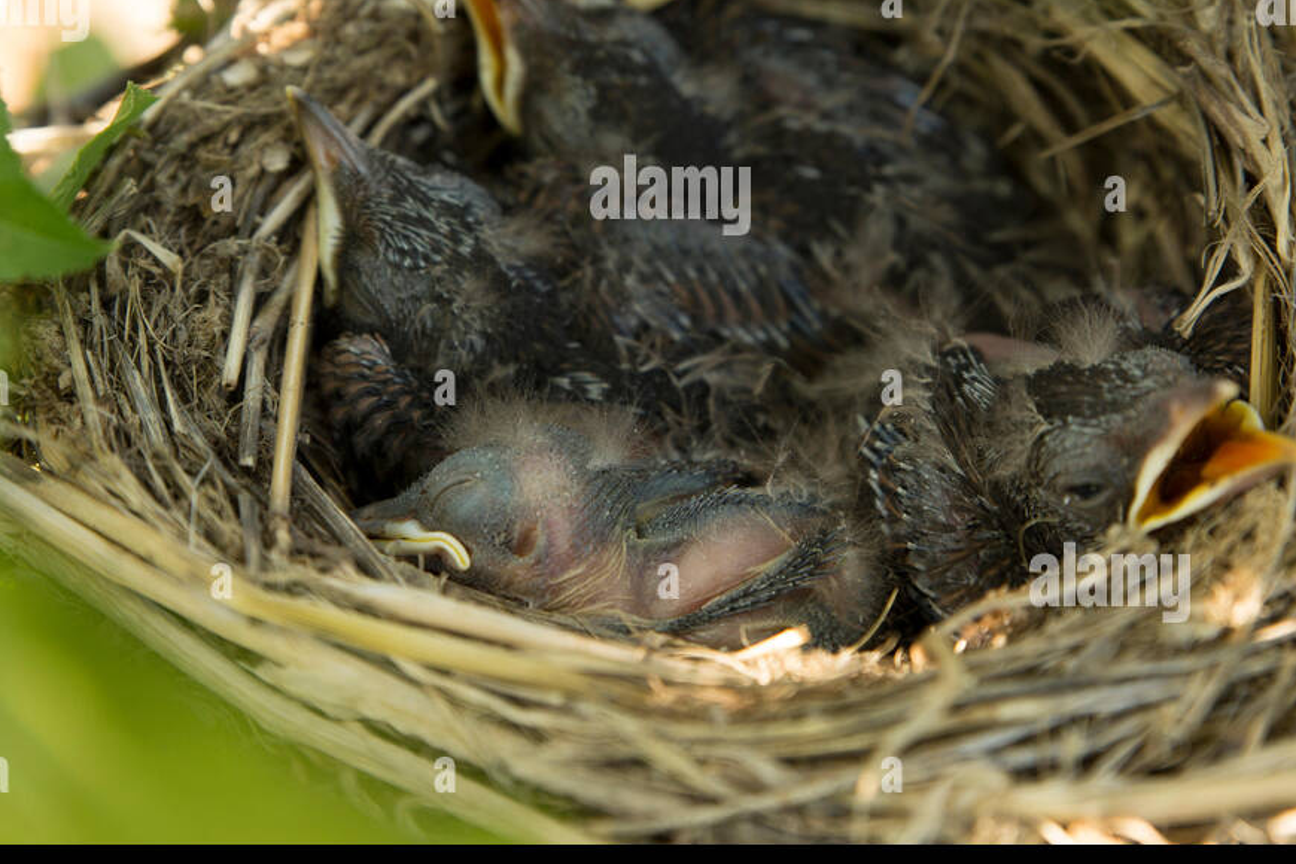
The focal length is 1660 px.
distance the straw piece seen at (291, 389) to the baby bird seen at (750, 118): 2.3 inches
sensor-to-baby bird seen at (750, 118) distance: 6.7 inches
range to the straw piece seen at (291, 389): 5.4 inches
